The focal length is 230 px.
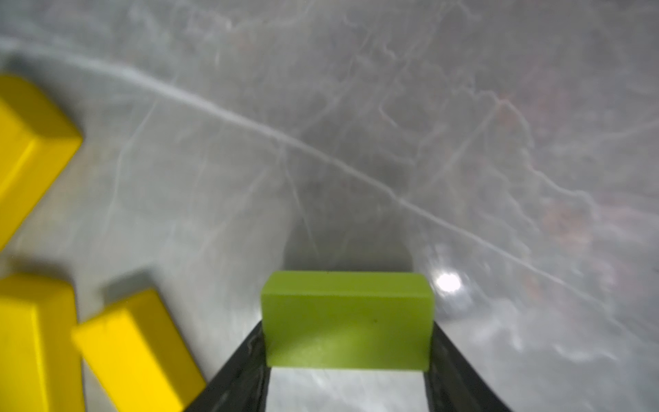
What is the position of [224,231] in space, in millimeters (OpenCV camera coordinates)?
(-49, 12, 100)

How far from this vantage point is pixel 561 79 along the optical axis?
8.2cm

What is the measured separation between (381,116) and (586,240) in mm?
95

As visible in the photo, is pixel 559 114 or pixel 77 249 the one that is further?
pixel 77 249

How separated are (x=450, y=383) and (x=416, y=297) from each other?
22 millimetres

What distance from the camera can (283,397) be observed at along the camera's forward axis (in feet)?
0.376

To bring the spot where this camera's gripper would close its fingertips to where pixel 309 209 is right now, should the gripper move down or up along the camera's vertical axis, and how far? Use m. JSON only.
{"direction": "up", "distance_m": 0.047}

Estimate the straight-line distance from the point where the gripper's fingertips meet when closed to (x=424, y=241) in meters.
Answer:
0.049

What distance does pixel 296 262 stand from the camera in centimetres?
10.1

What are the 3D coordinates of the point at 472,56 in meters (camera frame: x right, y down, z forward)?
(0.048, -0.048, 0.082)

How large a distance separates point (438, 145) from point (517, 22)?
0.046 meters

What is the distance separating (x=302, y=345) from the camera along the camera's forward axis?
3.21 inches

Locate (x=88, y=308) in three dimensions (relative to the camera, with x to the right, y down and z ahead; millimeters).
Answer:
(-120, 48, 111)

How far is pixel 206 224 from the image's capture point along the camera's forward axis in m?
0.099

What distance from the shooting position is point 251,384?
8.2cm

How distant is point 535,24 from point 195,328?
0.179 metres

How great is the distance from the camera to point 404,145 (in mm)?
89

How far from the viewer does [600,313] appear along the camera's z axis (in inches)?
3.88

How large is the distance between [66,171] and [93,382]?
10.1 centimetres

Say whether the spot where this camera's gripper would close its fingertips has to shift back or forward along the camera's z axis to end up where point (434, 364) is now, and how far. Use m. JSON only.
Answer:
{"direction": "back", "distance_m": 0.019}

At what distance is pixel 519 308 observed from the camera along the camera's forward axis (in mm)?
100

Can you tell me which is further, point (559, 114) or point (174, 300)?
point (174, 300)

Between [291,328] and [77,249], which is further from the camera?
[77,249]

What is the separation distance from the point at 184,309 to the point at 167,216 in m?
0.042

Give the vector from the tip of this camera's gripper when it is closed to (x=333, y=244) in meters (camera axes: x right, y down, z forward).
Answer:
(-0.003, -0.033, 0.003)
